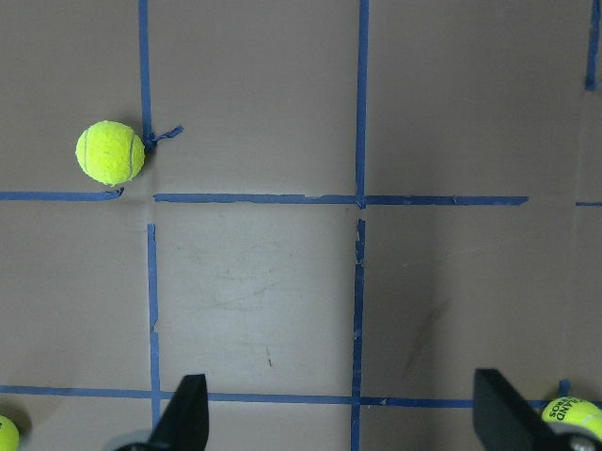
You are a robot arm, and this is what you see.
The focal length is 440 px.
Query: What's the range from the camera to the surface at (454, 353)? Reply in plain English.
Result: Seen from the camera, the surface at (454, 353) lies at a depth of 50.8 cm.
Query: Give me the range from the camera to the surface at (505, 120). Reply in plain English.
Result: The estimated depth of the surface at (505, 120) from the camera is 47.3 cm.
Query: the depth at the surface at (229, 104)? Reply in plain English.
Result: The camera sees the surface at (229, 104) at a depth of 48.2 cm.
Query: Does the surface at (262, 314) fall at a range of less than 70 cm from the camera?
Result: Yes.
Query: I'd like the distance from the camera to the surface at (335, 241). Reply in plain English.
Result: Looking through the camera, the surface at (335, 241) is about 49.7 cm away.
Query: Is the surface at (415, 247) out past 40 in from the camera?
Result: No.
